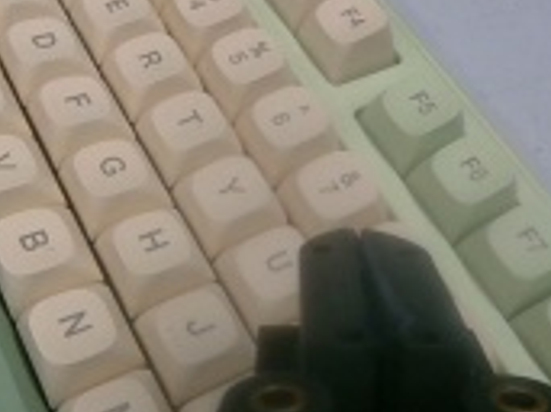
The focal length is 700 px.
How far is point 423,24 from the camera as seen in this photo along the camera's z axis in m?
0.23

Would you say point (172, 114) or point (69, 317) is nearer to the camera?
point (69, 317)

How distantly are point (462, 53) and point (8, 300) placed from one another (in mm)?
159

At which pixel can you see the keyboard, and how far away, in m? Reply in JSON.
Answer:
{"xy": [104, 175], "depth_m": 0.139}

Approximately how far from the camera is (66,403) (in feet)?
0.37

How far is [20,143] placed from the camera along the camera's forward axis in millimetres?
141

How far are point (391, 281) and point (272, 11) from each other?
4.06 inches

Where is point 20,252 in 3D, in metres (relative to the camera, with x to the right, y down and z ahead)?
(-0.046, 0.009, 0.127)

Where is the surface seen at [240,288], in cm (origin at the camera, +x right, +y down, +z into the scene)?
(-0.6, 1.5, 13.0)

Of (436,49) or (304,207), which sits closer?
(304,207)

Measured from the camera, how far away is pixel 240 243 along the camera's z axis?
0.438 feet

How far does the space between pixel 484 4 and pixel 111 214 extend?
0.16 m

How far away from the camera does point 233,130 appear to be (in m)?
0.15

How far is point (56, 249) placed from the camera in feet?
0.42

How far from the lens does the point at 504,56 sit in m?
0.23

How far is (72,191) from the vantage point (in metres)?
0.14

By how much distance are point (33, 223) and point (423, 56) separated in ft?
0.32

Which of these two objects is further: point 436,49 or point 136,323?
point 436,49
